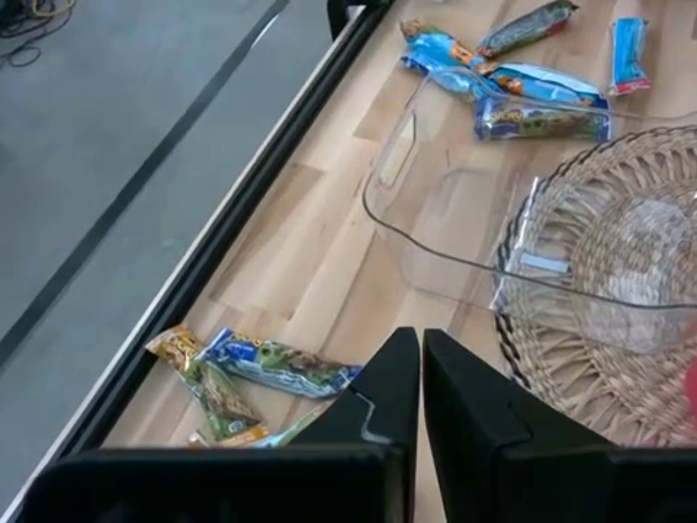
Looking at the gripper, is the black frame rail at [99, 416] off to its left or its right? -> Easy: left.
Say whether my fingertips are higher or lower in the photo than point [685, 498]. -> The fingertips are higher in the photo.
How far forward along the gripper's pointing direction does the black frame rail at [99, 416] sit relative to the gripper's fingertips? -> The black frame rail at [99, 416]: 22.0 cm.
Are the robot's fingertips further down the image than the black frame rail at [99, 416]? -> No.
